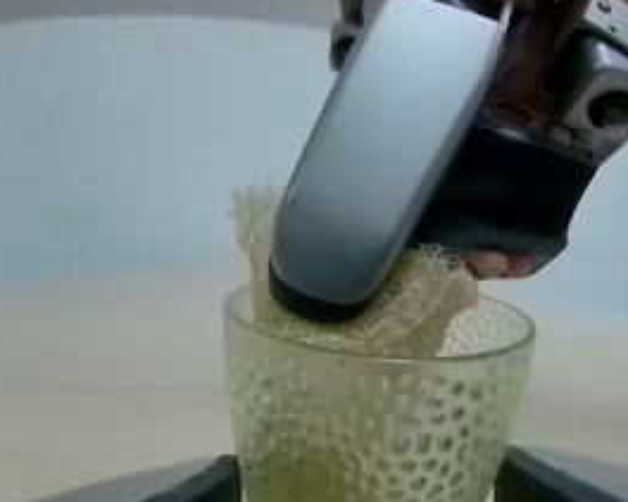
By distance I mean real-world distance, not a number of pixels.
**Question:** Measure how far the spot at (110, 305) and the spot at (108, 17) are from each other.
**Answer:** 31.5 in

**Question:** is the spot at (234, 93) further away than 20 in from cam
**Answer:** Yes

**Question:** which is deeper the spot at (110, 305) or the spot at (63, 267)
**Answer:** The spot at (63, 267)

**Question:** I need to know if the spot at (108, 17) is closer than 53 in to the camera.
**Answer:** Yes

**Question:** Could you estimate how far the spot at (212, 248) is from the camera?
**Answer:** 34.5 in

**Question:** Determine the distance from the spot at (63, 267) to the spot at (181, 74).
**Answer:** 21.6 in

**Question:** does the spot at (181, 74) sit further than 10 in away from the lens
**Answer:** Yes

